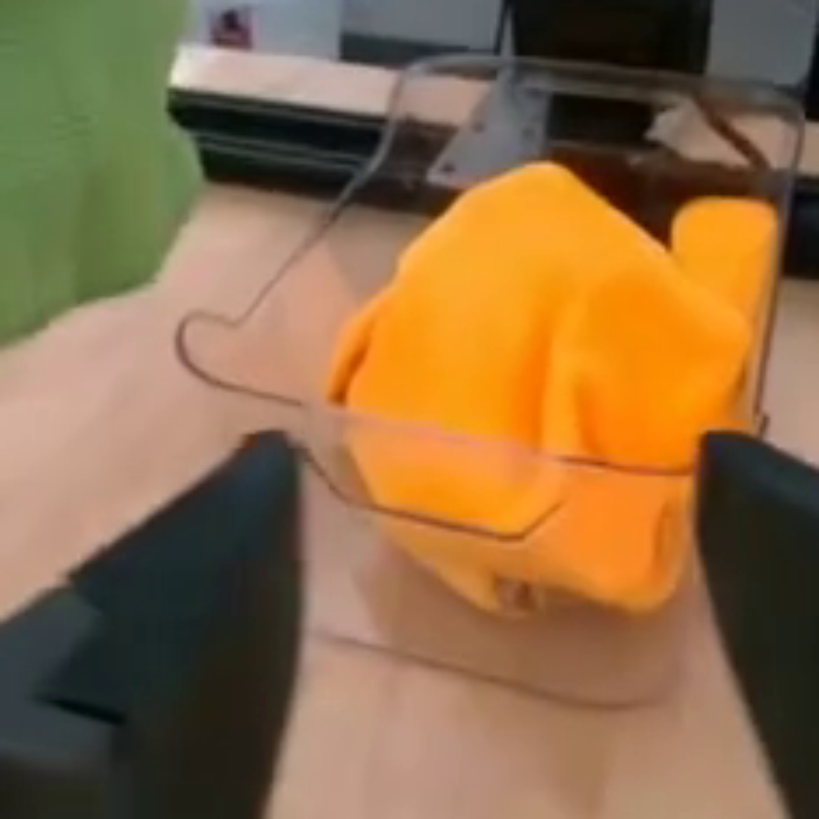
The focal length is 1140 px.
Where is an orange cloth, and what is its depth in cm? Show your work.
Location: (551, 344)
Opposite edges: (334, 353), (737, 426)
Apparent size = sqrt((737 - 334)^2 + (426 - 353)^2) = 410 px
Real size: about 14.4 cm
Distance = focal length * real size / apparent size = 1140 * 14.4 / 410 = 40.0 cm
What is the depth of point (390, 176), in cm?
61.7
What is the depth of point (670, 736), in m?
0.339
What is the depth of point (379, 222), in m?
0.609
